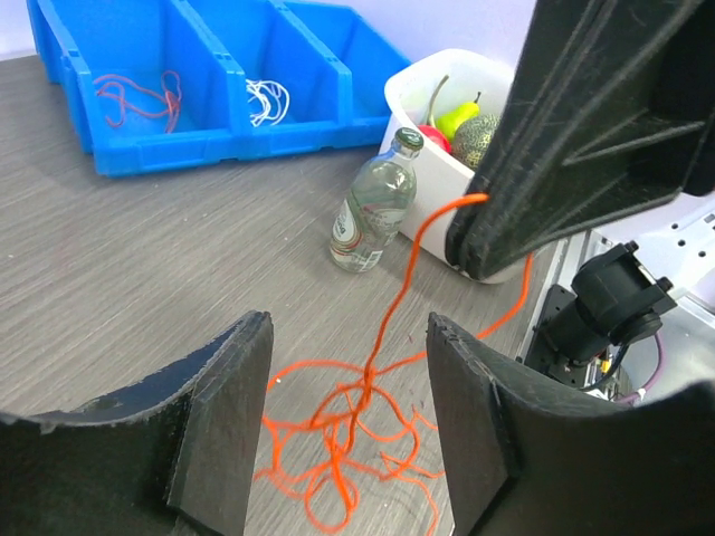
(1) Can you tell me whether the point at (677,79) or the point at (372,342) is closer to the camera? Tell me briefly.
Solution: Going with the point at (677,79).
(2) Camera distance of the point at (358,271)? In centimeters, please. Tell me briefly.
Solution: Somewhere near 49.4cm.
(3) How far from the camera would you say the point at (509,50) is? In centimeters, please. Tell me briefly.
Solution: Roughly 66.2cm from the viewpoint.
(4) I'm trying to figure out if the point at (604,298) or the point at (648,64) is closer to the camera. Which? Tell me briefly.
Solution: That's the point at (648,64).
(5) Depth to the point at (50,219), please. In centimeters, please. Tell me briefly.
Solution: Somewhere near 40.6cm.
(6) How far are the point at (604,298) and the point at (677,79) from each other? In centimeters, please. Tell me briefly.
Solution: Roughly 35.7cm.
